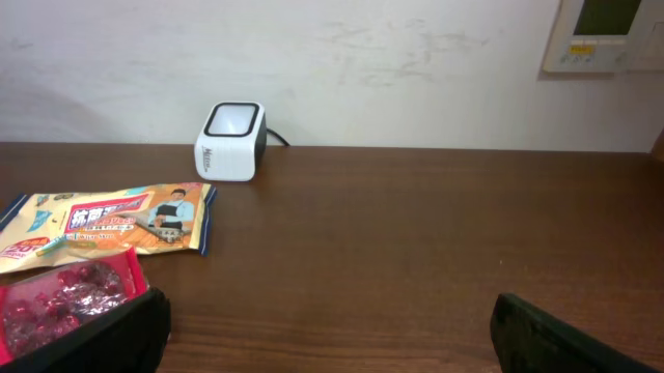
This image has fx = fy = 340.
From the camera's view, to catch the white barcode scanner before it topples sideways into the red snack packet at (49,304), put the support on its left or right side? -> Left.
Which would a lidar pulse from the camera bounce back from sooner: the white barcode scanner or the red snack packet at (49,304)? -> The red snack packet.
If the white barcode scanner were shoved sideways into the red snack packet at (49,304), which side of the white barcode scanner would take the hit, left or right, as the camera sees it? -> Left.
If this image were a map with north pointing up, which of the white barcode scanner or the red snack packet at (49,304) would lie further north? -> The white barcode scanner.
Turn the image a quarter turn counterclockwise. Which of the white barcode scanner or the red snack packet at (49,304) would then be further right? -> The red snack packet.
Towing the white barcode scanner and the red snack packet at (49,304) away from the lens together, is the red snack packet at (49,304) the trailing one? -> Yes.
